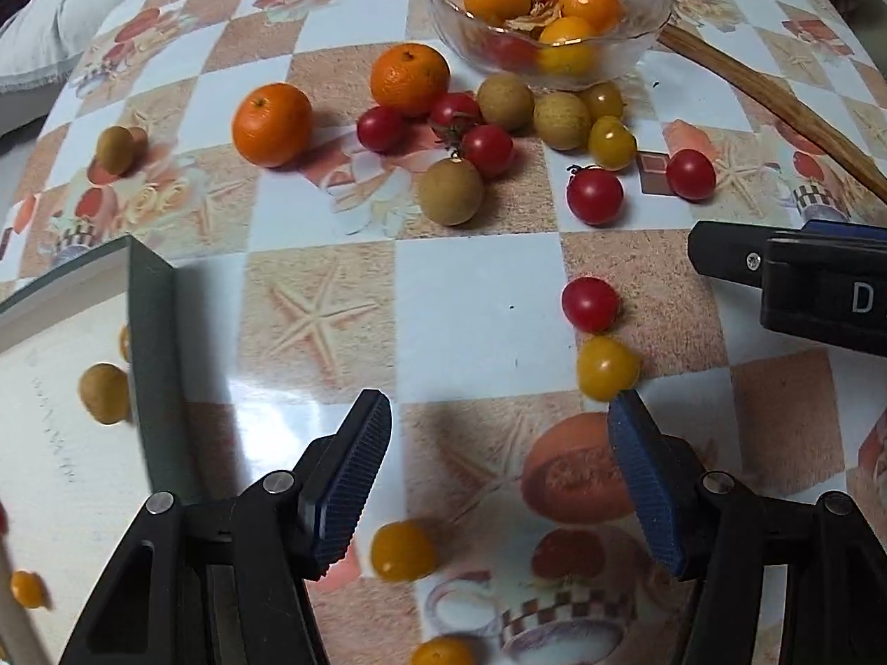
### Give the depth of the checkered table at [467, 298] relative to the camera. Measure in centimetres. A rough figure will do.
16

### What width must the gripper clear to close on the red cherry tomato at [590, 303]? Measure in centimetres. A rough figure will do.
2

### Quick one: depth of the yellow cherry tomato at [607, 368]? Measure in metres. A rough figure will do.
0.14

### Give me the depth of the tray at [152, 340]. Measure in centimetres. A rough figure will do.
13

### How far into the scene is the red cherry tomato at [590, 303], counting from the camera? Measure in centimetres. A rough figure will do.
15

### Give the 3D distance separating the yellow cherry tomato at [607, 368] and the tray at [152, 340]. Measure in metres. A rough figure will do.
0.17

